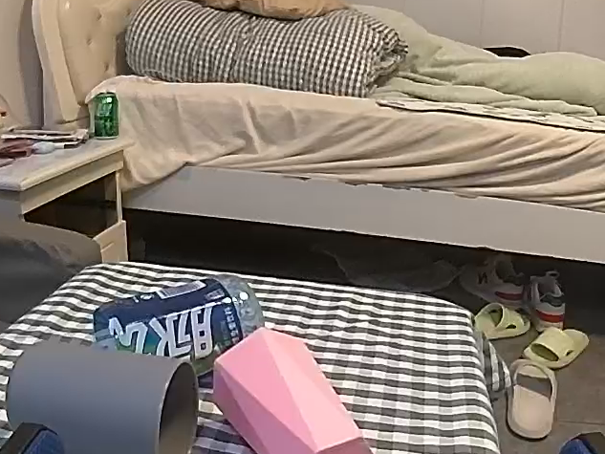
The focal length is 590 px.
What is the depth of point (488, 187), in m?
1.44
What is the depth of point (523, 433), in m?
1.17
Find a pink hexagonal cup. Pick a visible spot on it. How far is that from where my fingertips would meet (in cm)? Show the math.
Where the fingertips would meet: pixel (317, 423), depth ≈ 12.9 cm
Pink hexagonal cup: pixel (274, 393), depth ≈ 32.0 cm
Forward = object depth − fingertip depth = 32.0 − 12.9 = 19.1 cm
Right of the fingertips ≈ -2.2 cm
Down from the fingertips ≈ 3.7 cm
Distance = √(forward² + right² + down²) = √(19.1² + (-2.2)² + 3.7²) = 19.6 cm
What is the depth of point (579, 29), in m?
2.59
